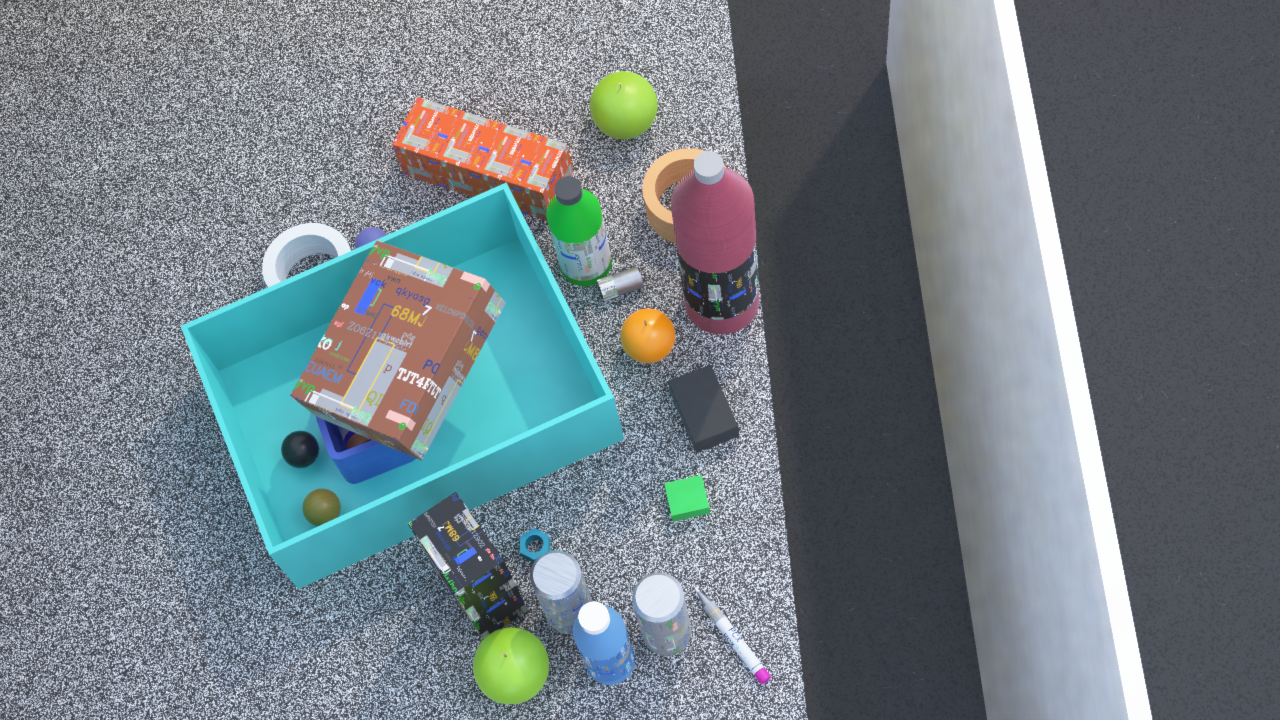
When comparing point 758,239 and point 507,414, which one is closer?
point 507,414

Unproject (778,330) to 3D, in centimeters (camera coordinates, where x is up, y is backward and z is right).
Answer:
(4.7, -287.5, 22.2)

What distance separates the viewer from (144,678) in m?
1.969

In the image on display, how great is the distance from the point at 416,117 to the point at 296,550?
56.3 centimetres

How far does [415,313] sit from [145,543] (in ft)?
1.386

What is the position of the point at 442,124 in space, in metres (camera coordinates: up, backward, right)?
(0.282, -2.152, -0.237)

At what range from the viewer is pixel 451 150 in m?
2.135

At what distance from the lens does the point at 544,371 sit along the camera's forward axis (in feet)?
6.822

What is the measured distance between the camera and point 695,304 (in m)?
2.034

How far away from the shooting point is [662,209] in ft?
6.903

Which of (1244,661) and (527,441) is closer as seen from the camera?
(527,441)

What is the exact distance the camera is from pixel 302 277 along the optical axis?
2.024 metres

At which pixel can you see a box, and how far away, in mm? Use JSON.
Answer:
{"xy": [399, 349], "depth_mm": 1922}

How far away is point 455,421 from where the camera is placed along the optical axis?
2062 mm

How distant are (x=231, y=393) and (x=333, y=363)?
0.221 m

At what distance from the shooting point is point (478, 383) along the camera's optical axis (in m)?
2.080

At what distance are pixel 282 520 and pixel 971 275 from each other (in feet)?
3.008

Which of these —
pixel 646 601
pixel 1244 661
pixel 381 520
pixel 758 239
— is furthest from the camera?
pixel 758 239
